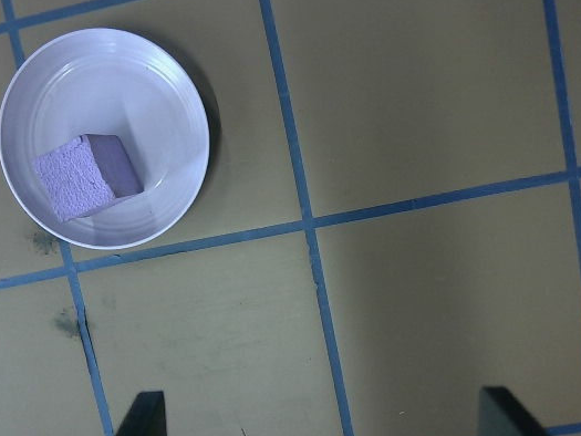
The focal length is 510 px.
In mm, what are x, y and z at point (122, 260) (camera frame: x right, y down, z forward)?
(-165, 42, 499)

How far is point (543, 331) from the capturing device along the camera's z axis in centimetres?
47.9

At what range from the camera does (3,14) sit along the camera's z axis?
18.81 inches

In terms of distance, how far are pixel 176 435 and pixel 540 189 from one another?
16.65 inches

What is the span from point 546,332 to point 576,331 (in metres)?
0.03

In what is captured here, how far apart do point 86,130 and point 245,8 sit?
0.19 metres

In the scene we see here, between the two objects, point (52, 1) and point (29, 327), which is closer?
point (52, 1)

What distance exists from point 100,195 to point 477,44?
351 mm

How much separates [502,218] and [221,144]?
0.876ft

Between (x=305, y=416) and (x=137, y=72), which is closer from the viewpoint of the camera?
(x=137, y=72)

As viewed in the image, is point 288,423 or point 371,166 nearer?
point 371,166

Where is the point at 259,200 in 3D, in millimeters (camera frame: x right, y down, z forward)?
(-29, -16, 483)

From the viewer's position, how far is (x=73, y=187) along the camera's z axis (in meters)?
0.42

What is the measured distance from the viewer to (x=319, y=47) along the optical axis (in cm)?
46.2

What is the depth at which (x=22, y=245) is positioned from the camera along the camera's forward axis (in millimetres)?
504

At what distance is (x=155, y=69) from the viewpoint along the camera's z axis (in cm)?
46.6

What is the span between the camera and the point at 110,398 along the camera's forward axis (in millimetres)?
517

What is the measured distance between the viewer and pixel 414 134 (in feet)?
1.53

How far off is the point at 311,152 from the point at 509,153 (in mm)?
178

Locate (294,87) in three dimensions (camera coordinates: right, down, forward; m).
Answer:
(0.004, -0.119, 0.468)

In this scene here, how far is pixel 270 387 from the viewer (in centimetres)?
50.4
